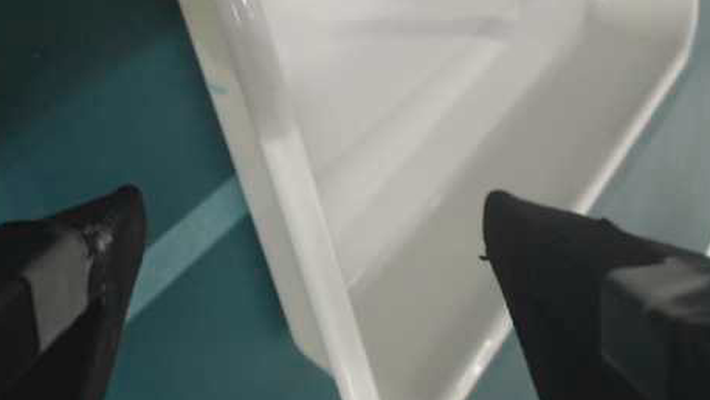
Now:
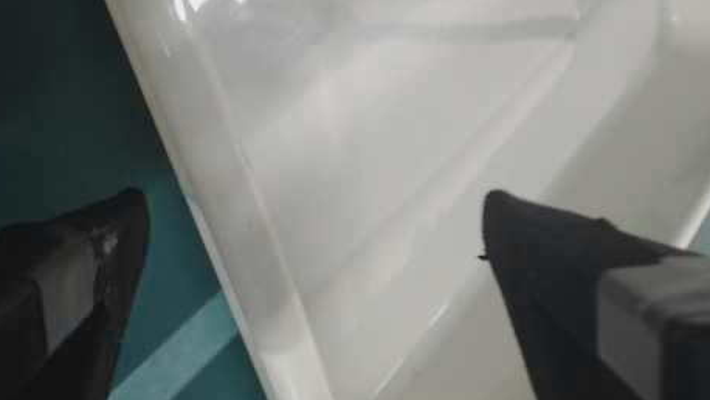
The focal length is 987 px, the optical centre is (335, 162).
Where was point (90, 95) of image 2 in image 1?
[142, 11]
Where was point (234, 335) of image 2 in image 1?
[246, 214]
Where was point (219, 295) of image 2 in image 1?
[234, 179]
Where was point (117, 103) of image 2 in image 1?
[160, 19]
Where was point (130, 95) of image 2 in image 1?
[170, 14]
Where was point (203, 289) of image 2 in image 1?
[221, 176]
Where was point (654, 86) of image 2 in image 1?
[583, 51]
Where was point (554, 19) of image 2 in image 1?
out of view
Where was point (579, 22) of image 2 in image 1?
out of view
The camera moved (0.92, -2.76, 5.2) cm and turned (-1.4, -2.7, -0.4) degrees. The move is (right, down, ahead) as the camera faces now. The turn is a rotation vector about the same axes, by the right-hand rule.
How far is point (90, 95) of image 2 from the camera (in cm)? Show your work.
Same point in image 1: (142, 11)
Lens distortion: small
Without the rotation = (142, 11) rotated by (1.4, 2.7, 0.4) degrees = (190, -14)
Shift in y = -14 − 95 = -109 px
Pixels from centre = -14 − 162 = -176 px
Depth = (focal length × move down − pixels from centre × move ahead) ÷ shift = (987 × (-2.76) − (-176) × 5.2) ÷ (-109) = (-2724.12 − (-915.2)) ÷ (-109) = -1808.92 ÷ (-109) = 16.6 cm
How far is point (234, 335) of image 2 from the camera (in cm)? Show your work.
Same point in image 1: (246, 214)
Lens distortion: small
Without the rotation = (246, 214) rotated by (1.4, 2.7, 0.4) degrees = (293, 189)
Shift in y = 189 − 335 = -146 px
Pixels from centre = 189 − 162 = 27 px
Depth = (focal length × move down − pixels from centre × move ahead) ÷ shift = (987 × (-2.76) − 27 × 5.2) ÷ (-146) = (-2724.12 − 140.4) ÷ (-146) = -2864.52 ÷ (-146) = 19.6 cm
